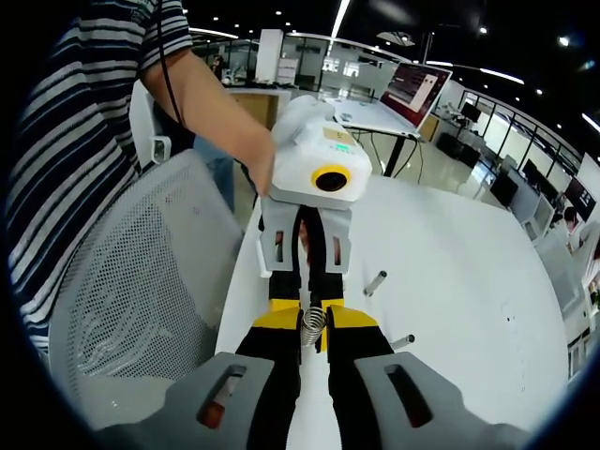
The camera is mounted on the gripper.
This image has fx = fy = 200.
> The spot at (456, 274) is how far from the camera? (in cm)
32.8cm.
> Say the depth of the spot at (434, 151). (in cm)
It's about 374.5cm away.
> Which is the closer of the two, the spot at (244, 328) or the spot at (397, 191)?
It's the spot at (244, 328).
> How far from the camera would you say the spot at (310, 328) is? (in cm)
Its depth is about 11.1cm.
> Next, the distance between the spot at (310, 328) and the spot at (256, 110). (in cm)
Roughly 213.7cm in a straight line.
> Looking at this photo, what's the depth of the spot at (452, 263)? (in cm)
About 34.7cm.
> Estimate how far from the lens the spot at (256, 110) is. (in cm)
The spot at (256, 110) sits about 178.2cm away.
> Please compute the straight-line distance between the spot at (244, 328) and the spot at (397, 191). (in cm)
roughly 50.2cm
